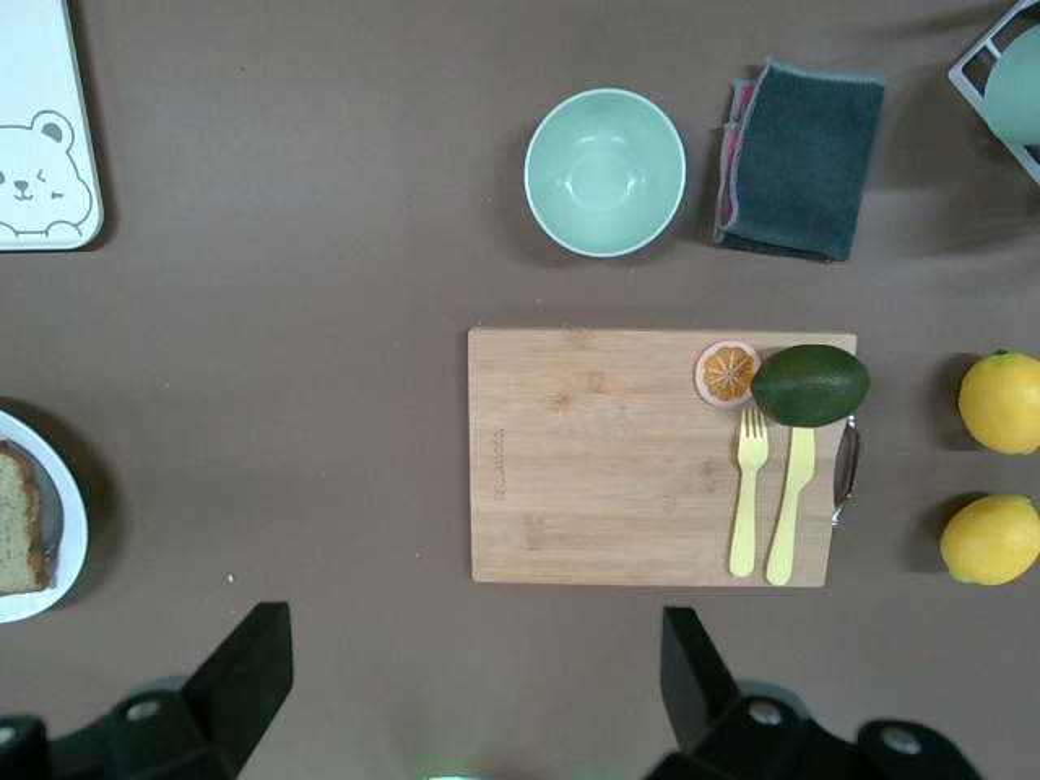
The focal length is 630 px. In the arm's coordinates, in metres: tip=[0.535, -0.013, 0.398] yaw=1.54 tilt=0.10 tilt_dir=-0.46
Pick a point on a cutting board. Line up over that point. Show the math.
Cutting board: at (605, 472)
Going straight down, the gripper lands at: (525, 369)
Error right in the picture: about 0.071 m
Error up in the picture: about -0.094 m
Picture right, in the arm's axes = (cos(yaw), sin(yaw)) = (cos(1.54), sin(1.54)) = (0.031, 1.000)
Picture up, in the arm's axes = (-sin(yaw), cos(yaw)) = (-1.000, 0.031)
Move = error right * picture right + error up * picture up = 0.071 * (0.031, 1.000) + (-0.094) * (-1.000, 0.031) = (0.096, 0.068) m
Goal = tip + move = (0.535, -0.013) + (0.096, 0.068) = (0.631, 0.055) m
Length of the move = sqrt(0.096^2 + 0.068^2) = 0.118 m
Already lined up (within 0.02 m)? 0.118 >= 0.02, so no
